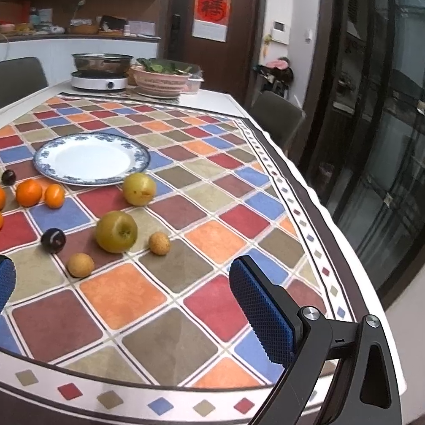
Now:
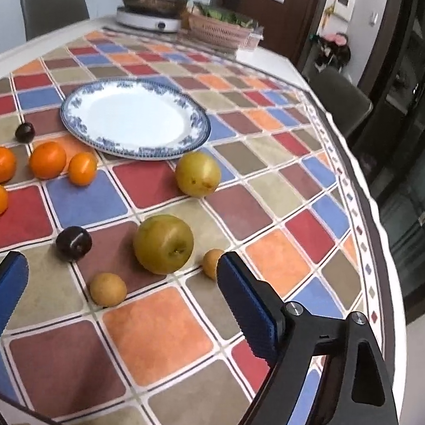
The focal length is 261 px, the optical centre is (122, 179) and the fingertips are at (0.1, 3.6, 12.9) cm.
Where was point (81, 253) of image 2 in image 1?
[59, 246]
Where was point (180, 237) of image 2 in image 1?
[125, 222]
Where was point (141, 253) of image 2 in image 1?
[100, 238]
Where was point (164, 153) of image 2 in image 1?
[114, 180]
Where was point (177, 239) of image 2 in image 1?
[123, 223]
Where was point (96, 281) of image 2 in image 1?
[71, 259]
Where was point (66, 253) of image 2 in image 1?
[48, 246]
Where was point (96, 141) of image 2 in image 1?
[63, 178]
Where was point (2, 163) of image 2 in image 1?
out of view
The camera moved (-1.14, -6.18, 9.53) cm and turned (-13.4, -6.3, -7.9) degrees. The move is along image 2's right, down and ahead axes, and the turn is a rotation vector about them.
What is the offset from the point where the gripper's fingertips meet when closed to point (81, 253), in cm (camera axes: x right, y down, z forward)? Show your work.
In image 1: (59, 246)
Lens distortion: small
Without the rotation = (59, 246) rotated by (13.4, 6.3, 7.9) degrees = (86, 176)
Shift in y = 176 − 253 = -77 px
Pixels from centre = 176 − 179 = -3 px
Depth = (focal length × move down − pixels from centre × move ahead) ÷ shift = (261 × (-6.18) − (-3) × 9.53) ÷ (-77) = (-1612.98 − (-28.59)) ÷ (-77) = -1584.39 ÷ (-77) = 20.6 cm
Right of the camera ≈ -3.3 cm
Down from the camera ≈ 6.0 cm
From the fingertips = (right, down, depth) − fingertips = (-3.3, 6.0, 20.6) − (0.1, 3.6, 12.9) = (-3.4, 2.4, 7.7) cm
Is that point where the fingertips would close? no
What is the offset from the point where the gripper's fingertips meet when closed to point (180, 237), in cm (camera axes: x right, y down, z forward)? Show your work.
In image 1: (125, 222)
Lens distortion: small
Without the rotation = (125, 222) rotated by (13.4, 6.3, 7.9) degrees = (152, 163)
Shift in y = 163 − 237 = -74 px
Pixels from centre = 163 − 179 = -16 px
Depth = (focal length × move down − pixels from centre × move ahead) ÷ shift = (261 × (-6.18) − (-16) × 9.53) ÷ (-74) = (-1612.98 − (-152.48)) ÷ (-74) = -1460.5 ÷ (-74) = 19.7 cm
Right of the camera ≈ 4.5 cm
Down from the camera ≈ 4.5 cm
From the fingertips = (right, down, depth) − fingertips = (4.5, 4.5, 19.7) − (0.1, 3.6, 12.9) = (4.4, 0.9, 6.8) cm
Is that point where the fingertips would close? no
